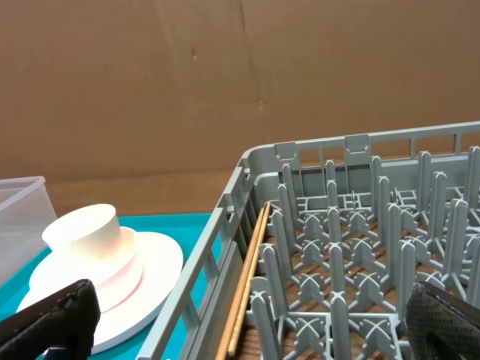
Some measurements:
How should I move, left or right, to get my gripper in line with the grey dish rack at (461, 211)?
right
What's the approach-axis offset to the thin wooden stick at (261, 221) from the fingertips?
296 mm
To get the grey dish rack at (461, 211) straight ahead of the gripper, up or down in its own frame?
down
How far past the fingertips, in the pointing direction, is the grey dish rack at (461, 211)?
166 mm
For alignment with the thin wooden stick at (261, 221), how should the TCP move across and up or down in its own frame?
12 mm to the right, 159 mm down
